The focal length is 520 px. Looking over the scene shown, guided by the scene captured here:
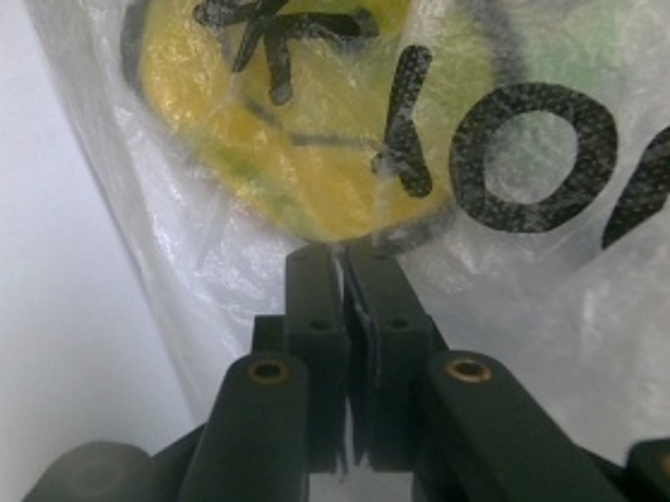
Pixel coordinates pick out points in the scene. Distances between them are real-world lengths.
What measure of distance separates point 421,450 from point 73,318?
8.9 cm

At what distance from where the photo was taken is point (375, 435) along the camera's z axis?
0.082 metres

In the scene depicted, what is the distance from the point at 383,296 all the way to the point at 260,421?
3.3cm

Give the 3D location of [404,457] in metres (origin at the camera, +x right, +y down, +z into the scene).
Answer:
(0.011, 0.032, 0.083)

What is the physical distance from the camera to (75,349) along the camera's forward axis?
0.119 meters

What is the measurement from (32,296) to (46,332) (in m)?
0.011

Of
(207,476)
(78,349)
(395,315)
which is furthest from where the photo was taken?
(78,349)

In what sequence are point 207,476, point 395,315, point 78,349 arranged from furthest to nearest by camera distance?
point 78,349
point 395,315
point 207,476

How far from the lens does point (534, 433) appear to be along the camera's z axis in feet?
0.206

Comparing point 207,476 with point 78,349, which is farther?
point 78,349

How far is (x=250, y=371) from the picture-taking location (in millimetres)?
74

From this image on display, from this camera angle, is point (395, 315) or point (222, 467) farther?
point (395, 315)

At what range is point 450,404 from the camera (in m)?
0.068

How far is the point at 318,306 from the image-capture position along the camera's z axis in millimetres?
88

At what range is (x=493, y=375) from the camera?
73mm

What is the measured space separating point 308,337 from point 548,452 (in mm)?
36

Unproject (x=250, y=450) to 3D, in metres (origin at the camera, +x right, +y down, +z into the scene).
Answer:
(-0.010, 0.023, 0.060)

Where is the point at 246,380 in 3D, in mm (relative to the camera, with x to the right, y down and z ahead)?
(-13, 18, 72)

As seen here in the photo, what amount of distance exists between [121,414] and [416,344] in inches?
2.89

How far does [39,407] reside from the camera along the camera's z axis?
0.370 feet

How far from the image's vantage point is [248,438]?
0.203 ft

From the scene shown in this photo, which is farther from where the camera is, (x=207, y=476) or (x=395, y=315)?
(x=395, y=315)
